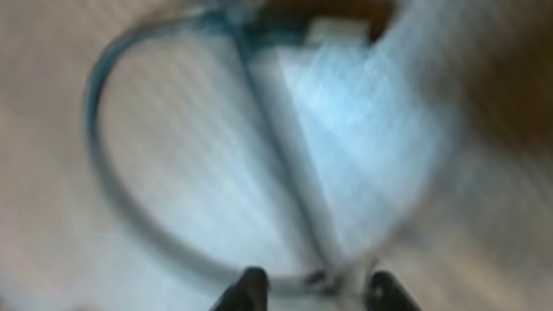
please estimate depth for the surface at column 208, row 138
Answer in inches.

5.8 inches

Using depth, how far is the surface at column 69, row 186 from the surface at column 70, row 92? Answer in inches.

1.7 inches

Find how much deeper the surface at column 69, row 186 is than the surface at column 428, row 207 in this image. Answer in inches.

3.0 inches

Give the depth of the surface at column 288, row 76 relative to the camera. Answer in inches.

4.8 inches

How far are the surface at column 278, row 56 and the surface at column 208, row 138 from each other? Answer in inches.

1.5 inches

